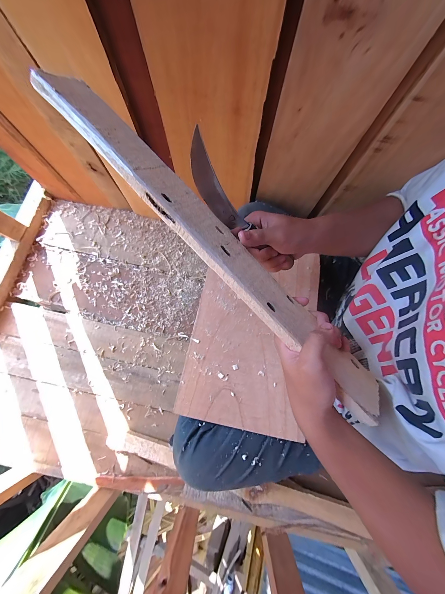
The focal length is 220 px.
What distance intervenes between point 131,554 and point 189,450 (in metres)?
1.647

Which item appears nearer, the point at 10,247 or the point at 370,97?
the point at 370,97

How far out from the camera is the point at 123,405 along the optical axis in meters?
0.556

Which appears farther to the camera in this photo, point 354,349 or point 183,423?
point 183,423

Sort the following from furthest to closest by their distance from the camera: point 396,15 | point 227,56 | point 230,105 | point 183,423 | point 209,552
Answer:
point 209,552 → point 183,423 → point 230,105 → point 227,56 → point 396,15

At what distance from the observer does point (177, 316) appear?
60.5 cm

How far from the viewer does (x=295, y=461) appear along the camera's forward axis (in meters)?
0.362

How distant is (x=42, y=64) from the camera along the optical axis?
316 mm

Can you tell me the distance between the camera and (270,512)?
1.564ft

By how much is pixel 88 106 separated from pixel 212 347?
34.5 centimetres

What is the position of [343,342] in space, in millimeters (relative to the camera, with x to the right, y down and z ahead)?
(142, 53, 254)

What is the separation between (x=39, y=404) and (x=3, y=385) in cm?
10.9

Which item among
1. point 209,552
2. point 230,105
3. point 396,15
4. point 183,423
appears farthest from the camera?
point 209,552

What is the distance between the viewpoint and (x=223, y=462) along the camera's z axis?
1.082 ft

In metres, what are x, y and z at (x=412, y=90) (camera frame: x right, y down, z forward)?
(0.225, -0.246, 0.258)

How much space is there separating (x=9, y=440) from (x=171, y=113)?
2.623 ft

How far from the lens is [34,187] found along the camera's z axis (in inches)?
24.91

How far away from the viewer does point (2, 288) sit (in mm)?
594

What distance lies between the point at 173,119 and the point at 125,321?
1.553 ft

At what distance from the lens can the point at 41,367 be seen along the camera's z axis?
22.65 inches

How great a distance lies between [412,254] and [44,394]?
0.806 metres

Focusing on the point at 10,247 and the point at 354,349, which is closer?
the point at 354,349

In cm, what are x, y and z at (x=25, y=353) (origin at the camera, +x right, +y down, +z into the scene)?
(-52.5, 14.9, 58.0)
